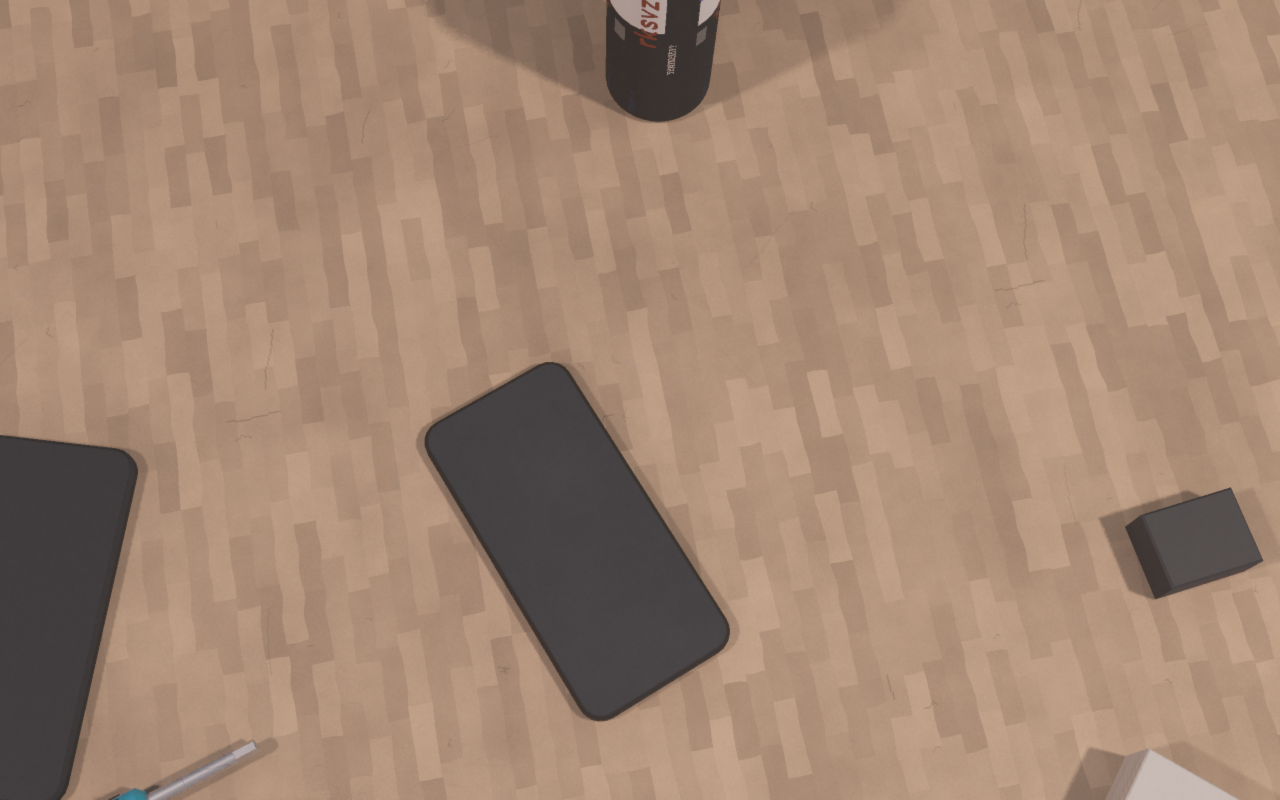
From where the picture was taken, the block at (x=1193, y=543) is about 70.0 centimetres away.
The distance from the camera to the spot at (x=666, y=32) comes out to 70.5 centimetres.
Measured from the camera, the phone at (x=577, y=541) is 70.9 centimetres away.
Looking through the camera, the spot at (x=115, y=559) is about 70.2 centimetres away.
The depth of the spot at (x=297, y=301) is 75.1 centimetres.
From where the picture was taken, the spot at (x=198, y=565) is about 70.9 centimetres away.
